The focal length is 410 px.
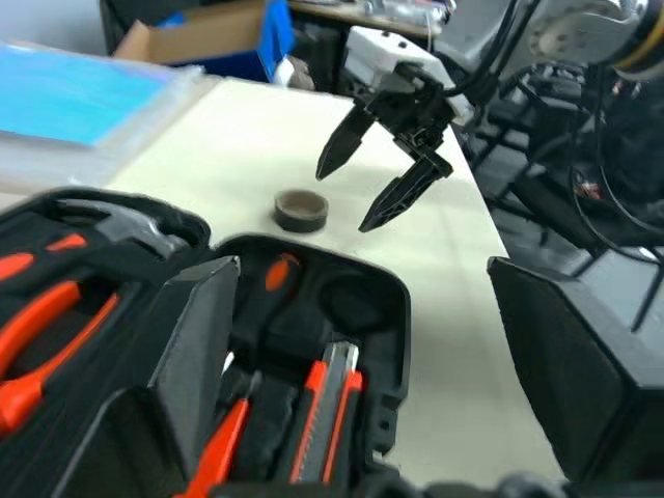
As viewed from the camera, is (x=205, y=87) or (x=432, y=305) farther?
(x=205, y=87)

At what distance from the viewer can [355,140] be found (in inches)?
13.47

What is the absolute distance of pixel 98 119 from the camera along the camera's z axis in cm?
46.1

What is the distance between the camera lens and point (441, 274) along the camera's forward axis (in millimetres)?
340

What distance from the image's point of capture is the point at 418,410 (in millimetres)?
235

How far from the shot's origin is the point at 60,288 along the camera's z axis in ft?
0.730

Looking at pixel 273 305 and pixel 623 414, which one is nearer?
pixel 623 414

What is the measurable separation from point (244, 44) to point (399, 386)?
35.63 inches

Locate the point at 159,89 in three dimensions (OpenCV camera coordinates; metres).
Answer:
(-0.242, -0.230, 0.573)

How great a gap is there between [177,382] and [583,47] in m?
0.336

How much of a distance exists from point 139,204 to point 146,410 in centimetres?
27.4

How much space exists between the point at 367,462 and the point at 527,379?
0.398 ft

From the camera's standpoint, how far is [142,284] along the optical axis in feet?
0.787

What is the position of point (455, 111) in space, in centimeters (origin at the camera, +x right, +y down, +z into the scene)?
(8.5, -9.5, 27.6)

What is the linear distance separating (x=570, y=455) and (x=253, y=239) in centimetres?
25.1

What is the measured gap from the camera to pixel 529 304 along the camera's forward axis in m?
0.083

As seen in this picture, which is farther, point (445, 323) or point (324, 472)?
point (445, 323)

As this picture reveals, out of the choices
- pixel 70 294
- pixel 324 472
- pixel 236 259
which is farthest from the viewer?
pixel 70 294

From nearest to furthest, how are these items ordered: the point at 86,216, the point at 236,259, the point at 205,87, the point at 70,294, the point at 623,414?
1. the point at 623,414
2. the point at 236,259
3. the point at 70,294
4. the point at 86,216
5. the point at 205,87

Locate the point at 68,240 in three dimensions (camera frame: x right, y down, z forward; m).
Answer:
(-0.166, -0.007, 0.258)

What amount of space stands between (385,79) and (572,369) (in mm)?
246

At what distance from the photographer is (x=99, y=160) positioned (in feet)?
1.318

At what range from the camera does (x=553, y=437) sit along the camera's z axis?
0.074 metres
